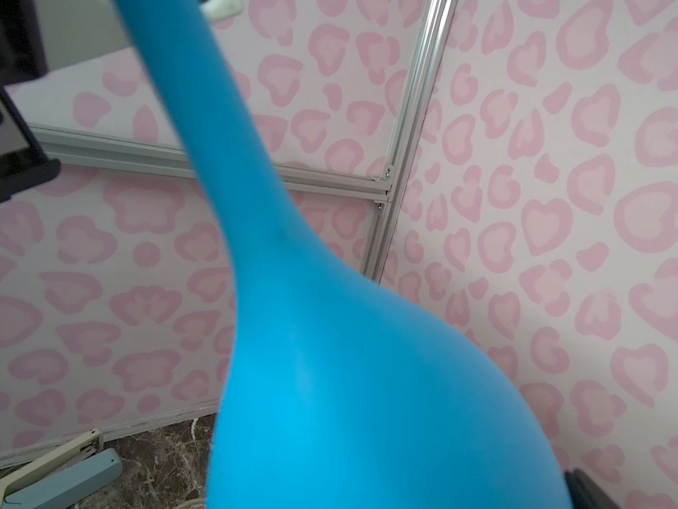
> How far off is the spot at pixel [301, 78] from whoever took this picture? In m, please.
0.568m
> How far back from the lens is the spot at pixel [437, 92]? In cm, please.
61.9cm
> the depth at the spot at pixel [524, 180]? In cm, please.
47.9cm
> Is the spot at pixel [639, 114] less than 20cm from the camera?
no
